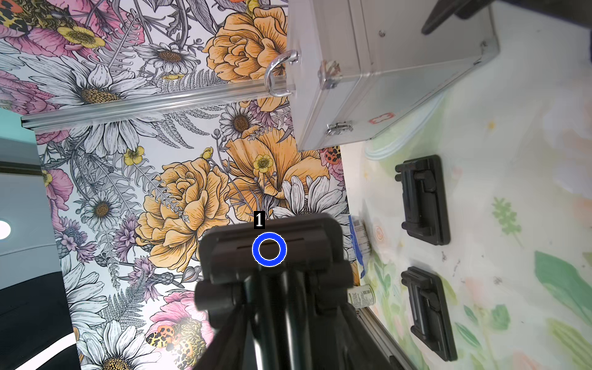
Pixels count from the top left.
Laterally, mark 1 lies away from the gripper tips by 0.9 cm left.
